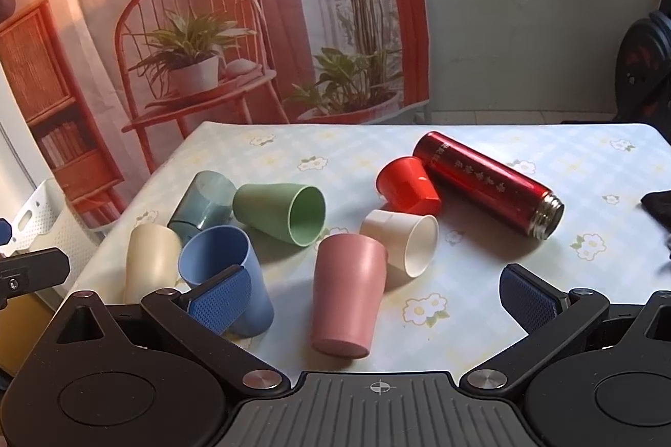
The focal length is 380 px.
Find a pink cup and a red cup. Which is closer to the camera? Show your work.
Pink cup: pixel (346, 291), depth: about 32.5 cm
Red cup: pixel (409, 186), depth: about 43.5 cm
Compare the depths: 32.5 < 43.5
Closer: pink cup
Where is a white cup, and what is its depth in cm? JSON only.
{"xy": [406, 240], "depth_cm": 36.3}
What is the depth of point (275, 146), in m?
0.636
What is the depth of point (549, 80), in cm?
143.4
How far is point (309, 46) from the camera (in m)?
1.024
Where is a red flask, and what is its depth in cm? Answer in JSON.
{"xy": [488, 184], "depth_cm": 42.1}
